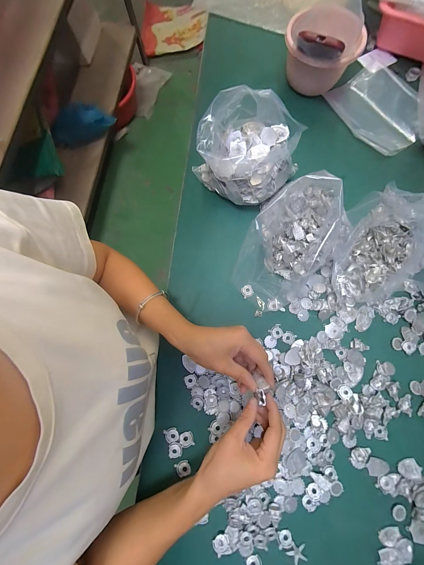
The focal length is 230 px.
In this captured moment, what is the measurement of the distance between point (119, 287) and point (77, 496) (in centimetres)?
23.5

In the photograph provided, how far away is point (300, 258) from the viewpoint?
0.393 meters

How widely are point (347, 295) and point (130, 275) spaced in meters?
0.359

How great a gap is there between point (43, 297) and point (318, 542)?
19.24 inches

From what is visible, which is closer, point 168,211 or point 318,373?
point 318,373

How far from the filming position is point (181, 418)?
0.378 meters

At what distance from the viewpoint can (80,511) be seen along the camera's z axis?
0.191 m

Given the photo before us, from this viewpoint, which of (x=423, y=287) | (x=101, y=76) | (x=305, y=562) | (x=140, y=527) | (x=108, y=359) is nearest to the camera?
(x=108, y=359)

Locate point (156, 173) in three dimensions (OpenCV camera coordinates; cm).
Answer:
(-30.6, -60.6, 130.1)

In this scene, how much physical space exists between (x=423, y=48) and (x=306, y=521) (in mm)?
909

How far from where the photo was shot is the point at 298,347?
1.311 feet

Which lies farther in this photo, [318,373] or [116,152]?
[116,152]

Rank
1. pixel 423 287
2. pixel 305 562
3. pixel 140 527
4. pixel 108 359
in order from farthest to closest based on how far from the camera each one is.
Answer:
1. pixel 423 287
2. pixel 305 562
3. pixel 140 527
4. pixel 108 359

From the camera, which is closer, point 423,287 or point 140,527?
point 140,527

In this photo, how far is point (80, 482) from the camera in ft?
0.641

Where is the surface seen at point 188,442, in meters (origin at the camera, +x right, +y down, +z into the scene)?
(-0.037, 0.251, 0.369)

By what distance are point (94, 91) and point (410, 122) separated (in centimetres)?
129.0

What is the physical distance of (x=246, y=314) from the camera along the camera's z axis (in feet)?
1.363

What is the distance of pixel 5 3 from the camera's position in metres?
0.768

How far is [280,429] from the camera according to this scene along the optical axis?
0.268 metres

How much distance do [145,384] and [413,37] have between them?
0.830m

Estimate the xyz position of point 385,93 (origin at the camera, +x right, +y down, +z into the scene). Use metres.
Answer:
(0.361, -0.395, 0.490)

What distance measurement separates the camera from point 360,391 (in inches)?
15.06
